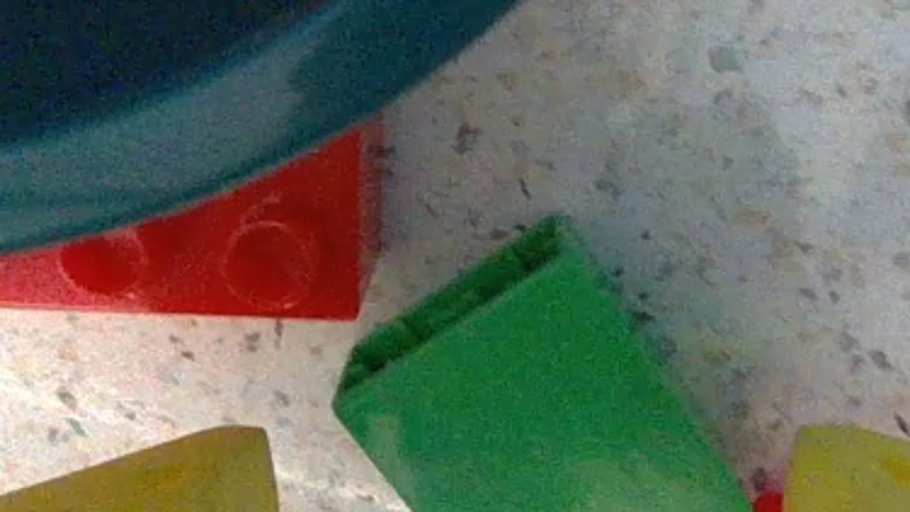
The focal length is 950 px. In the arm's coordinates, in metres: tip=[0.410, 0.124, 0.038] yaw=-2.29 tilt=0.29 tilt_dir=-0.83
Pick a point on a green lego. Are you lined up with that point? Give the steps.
Green lego: at (542, 430)
Spot straight below the gripper: (526, 422)
Error right in the picture ≈ 0.001 m
Error up in the picture ≈ -0.002 m
Picture right, in the arm's axes = (cos(yaw), sin(yaw)) = (cos(-2.29), sin(-2.29)) = (-0.659, -0.752)
Picture up, in the arm's axes = (-sin(yaw), cos(yaw)) = (0.752, -0.659)
Move = error right × picture right + error up × picture up = 0.001 × (-0.659, -0.752) + (-0.002) × (0.752, -0.659) = (-0.002, 0.001) m
New position = tip + move = (0.410, 0.124) + (-0.002, 0.001) = (0.408, 0.125) m
Distance to move = √((-0.002)² + 0.001²) = 0.002 m
Lined up (within 0.02 m)? 0.002 < 0.02, so yes
